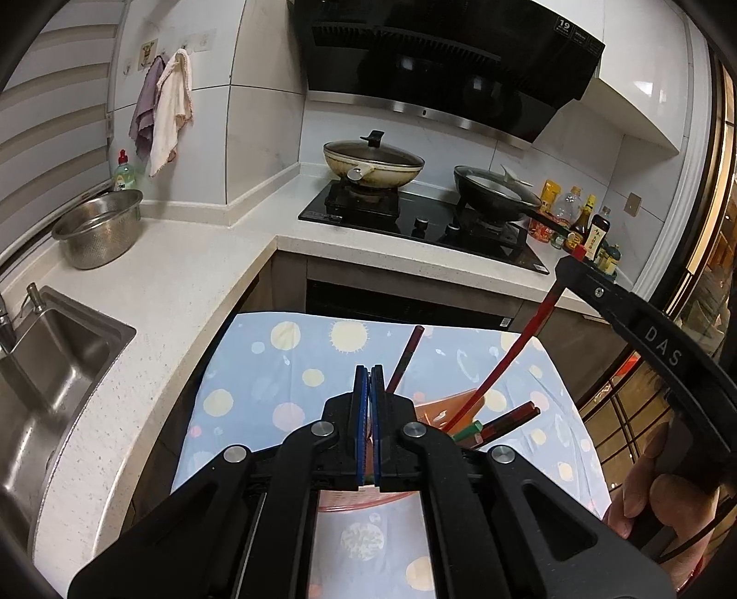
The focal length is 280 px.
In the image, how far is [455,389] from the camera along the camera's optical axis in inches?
17.58

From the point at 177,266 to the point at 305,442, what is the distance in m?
0.559

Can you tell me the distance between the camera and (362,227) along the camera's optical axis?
73.5 cm

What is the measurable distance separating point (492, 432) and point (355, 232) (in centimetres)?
59.7

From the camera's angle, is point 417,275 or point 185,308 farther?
point 417,275

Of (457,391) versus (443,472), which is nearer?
(443,472)

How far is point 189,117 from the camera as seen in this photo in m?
0.459

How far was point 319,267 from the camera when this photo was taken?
2.274 feet

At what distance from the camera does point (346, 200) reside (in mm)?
836

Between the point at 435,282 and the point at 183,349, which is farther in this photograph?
the point at 435,282

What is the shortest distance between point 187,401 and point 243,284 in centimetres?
24.7

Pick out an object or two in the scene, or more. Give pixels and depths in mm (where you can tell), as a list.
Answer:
- white L-shaped counter (175, 286): 431 mm
- sink (51, 360)
- steel colander (99, 228)
- blue cloth (277, 369): 414 mm
- hob (415, 221): 756 mm
- orange basket (442, 408): 264 mm

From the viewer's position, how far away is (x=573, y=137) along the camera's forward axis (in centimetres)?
84.9

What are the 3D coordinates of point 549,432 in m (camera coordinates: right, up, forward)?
(0.322, -0.239, 0.390)

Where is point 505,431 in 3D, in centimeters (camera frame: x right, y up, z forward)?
(10.9, -10.7, 19.2)

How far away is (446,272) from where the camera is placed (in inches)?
25.97

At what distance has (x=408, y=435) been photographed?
0.252 feet

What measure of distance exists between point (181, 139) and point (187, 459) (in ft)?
2.228
